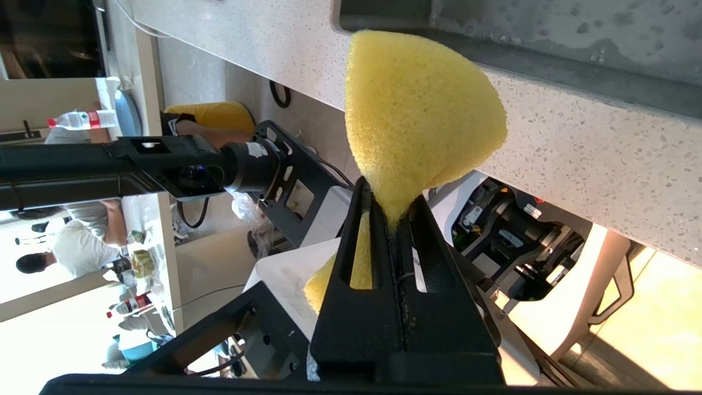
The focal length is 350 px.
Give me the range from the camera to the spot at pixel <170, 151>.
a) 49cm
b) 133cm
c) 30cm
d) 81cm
a) 49cm
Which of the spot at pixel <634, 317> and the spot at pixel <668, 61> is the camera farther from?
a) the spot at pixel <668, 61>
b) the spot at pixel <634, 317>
b) the spot at pixel <634, 317>
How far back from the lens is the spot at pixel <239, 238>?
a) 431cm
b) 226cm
b) 226cm
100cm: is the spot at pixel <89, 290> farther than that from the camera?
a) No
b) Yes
b) Yes
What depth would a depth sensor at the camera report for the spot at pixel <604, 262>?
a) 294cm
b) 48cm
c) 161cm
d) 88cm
d) 88cm
